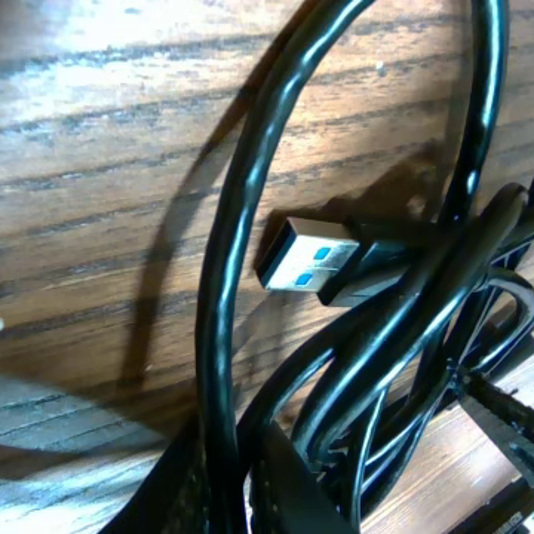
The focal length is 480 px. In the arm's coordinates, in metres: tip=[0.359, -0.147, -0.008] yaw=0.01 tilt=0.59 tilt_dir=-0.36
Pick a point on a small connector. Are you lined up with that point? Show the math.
Small connector: at (313, 246)
Going straight down, the gripper lands at: (217, 421)
Offset right in the image ≈ 0.014 m
Offset up in the image ≈ 0.042 m
Image right, in the arm's axes = (cos(yaw), sin(yaw)) = (cos(0.01), sin(0.01)) = (1.000, 0.010)
Image up, in the arm's axes = (-sin(yaw), cos(yaw)) = (-0.010, 1.000)
Move = offset right · image right + offset up · image up = 0.014 · (1.000, 0.010) + 0.042 · (-0.010, 1.000) = (0.014, 0.042) m
Target = tip + move = (0.359, -0.147) + (0.014, 0.042) = (0.373, -0.105) m
Distance to move = √(0.014² + 0.042²) = 0.044 m
Lined up (within 0.02 m)? 0.044 ≥ 0.02, so no
